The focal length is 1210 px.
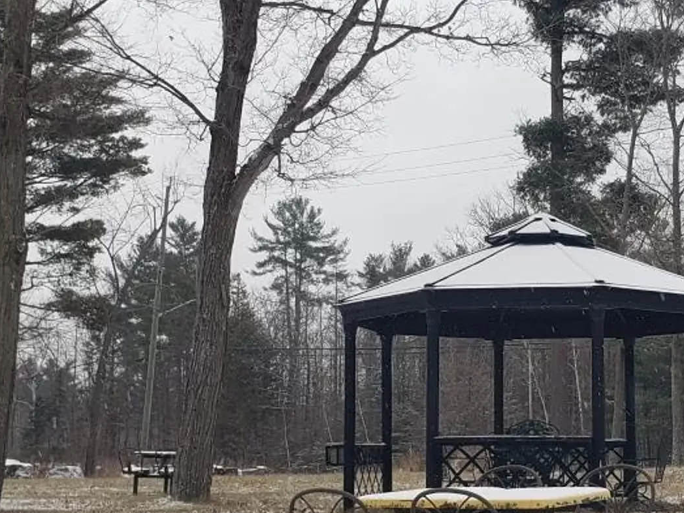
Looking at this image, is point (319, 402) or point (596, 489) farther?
point (319, 402)

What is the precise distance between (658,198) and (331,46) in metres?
11.9

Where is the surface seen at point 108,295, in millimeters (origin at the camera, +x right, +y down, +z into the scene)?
(-6458, 1106, 36306)

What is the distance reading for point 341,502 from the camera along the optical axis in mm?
6185

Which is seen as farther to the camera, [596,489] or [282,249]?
[282,249]

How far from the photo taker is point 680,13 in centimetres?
2350

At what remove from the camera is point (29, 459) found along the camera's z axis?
45.7 meters

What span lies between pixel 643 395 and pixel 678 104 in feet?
42.9

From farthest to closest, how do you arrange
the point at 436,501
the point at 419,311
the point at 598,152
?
1. the point at 598,152
2. the point at 419,311
3. the point at 436,501

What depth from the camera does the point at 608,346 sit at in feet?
94.5

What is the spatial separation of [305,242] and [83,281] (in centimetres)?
1681

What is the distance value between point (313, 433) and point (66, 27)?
3245 cm

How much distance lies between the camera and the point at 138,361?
43.9m

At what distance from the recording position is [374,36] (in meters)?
14.5

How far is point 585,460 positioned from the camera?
1057 centimetres

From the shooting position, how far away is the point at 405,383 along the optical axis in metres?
44.4

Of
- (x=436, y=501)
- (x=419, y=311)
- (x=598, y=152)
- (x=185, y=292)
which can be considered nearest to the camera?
(x=436, y=501)

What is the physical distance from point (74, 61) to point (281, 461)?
101ft

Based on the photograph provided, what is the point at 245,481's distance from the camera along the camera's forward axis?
20742 mm

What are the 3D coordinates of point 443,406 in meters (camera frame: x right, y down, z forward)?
(3.52, 5.18, 41.94)

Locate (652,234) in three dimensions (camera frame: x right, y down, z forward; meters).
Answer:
(6.53, -0.46, 24.94)

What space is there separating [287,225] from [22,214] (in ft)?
113

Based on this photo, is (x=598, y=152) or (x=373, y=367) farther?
(x=373, y=367)
